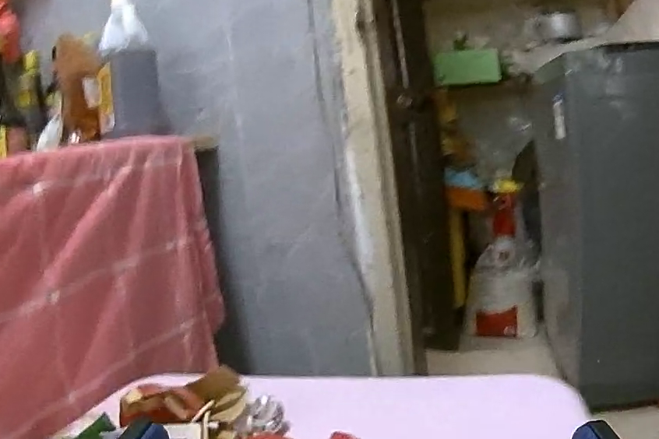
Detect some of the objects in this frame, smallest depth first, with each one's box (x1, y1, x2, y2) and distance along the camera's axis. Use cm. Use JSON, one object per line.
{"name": "brown food wrapper", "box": [119, 366, 245, 427], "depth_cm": 31.7}
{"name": "dark glass bottle", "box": [17, 51, 48, 147], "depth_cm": 65.4}

